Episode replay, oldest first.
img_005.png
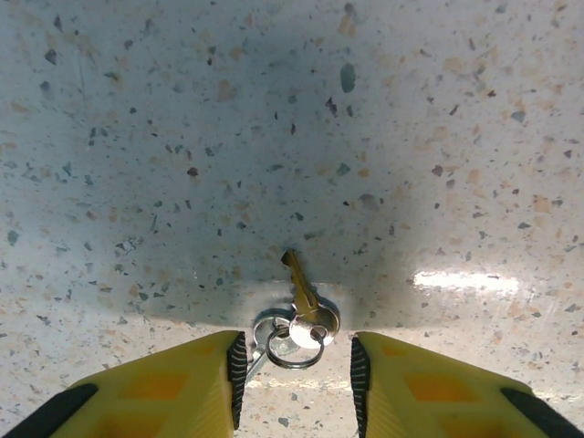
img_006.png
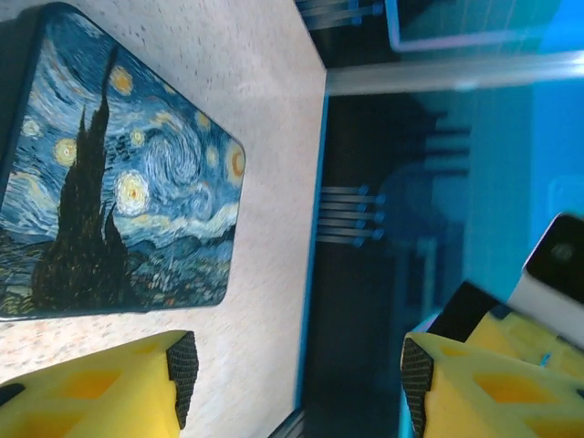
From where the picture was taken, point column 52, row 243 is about 143 mm away.
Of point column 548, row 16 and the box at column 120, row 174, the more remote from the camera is point column 548, row 16.
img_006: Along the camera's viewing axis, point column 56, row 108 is 141 mm out.
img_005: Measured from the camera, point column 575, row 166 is 80 mm away.
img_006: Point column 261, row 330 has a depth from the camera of 526 mm.
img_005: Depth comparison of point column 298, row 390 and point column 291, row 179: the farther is point column 298, row 390.
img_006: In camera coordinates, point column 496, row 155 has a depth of 698 mm.
